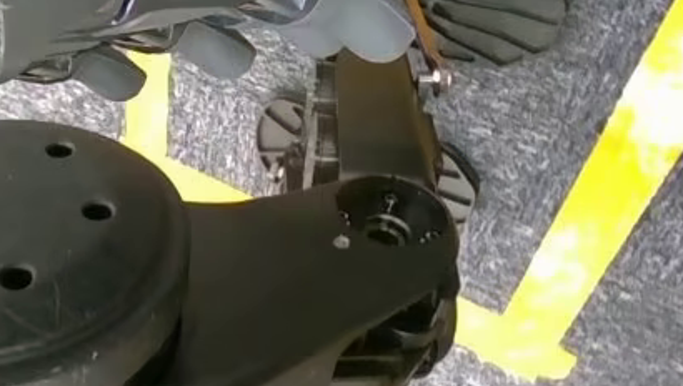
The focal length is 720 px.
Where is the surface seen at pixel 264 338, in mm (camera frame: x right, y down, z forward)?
(-28, 51, 248)

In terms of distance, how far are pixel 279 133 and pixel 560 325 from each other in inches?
14.30

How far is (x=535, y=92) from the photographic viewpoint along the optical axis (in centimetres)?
68.6

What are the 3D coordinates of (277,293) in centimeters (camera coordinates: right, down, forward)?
(-2.5, 3.8, 26.8)

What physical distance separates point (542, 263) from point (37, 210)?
644 mm

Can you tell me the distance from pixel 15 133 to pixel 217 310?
0.302 ft

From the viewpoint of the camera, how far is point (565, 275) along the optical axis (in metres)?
0.765

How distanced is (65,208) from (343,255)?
0.414 ft

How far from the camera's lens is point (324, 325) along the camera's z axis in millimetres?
262

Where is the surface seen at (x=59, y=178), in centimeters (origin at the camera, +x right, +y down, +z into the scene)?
(-8.6, -0.5, 21.0)

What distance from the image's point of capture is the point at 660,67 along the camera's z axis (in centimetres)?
63.5

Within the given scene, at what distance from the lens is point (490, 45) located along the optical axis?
66.5cm

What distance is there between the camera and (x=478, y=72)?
695 mm

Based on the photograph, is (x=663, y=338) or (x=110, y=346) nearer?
(x=110, y=346)

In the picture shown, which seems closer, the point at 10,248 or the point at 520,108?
the point at 10,248

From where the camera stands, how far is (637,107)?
658 millimetres

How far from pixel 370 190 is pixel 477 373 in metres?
0.594

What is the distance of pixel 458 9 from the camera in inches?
25.88

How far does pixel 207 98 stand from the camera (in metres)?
0.850

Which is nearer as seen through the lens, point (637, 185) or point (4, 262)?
point (4, 262)

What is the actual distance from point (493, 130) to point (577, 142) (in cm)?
7.3
